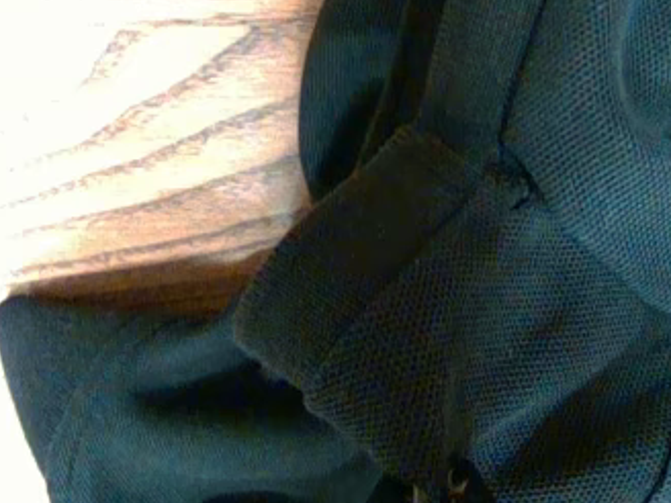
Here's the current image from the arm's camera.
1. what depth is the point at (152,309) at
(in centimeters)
Approximately 20.6 cm.
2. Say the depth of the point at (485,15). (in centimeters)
About 12.3 cm.
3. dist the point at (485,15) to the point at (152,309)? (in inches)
About 5.2 in, straight-line.
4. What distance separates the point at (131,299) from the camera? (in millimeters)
Depth: 206 mm.
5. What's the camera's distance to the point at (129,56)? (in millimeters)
Somewhere near 172 mm.
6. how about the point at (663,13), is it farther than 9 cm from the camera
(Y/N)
Y
